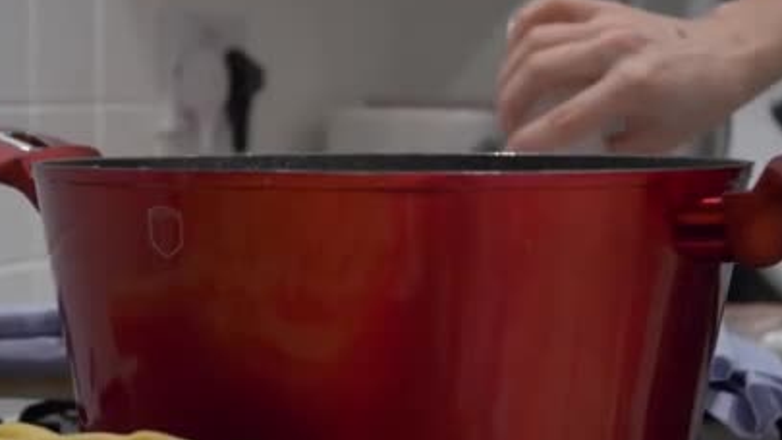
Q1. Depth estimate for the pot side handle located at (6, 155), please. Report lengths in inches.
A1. 38.9 in from the camera.

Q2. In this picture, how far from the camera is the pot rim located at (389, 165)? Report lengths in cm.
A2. It's about 99.3 cm away.

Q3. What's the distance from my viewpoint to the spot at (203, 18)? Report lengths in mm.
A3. 1497 mm.

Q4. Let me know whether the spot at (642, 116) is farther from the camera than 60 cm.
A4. Yes

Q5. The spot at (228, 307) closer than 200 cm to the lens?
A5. Yes

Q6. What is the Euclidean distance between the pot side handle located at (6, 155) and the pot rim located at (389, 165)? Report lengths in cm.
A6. About 15.2 cm apart.

